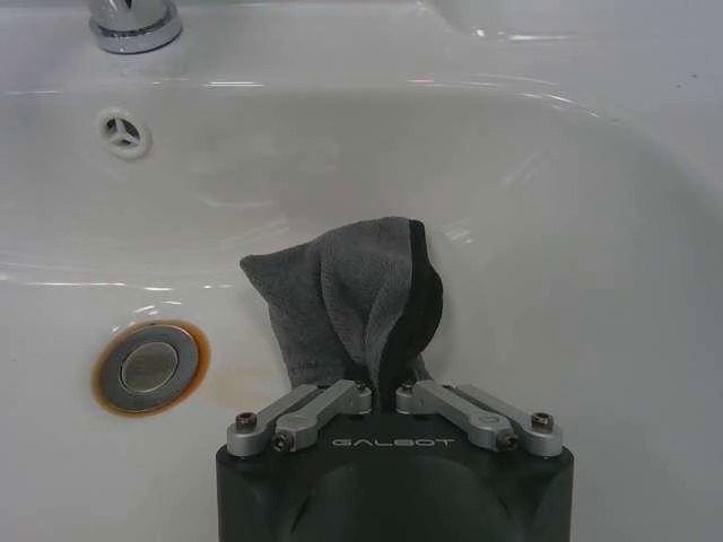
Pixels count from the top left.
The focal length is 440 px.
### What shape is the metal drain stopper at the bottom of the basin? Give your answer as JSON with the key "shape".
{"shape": "round"}

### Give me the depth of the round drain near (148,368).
0.255 m

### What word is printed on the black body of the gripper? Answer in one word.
GALBOT

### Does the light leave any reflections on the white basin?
Yes, there are bright streaks and spots of reflected light on its glossy surface.

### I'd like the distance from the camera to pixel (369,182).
0.247 m

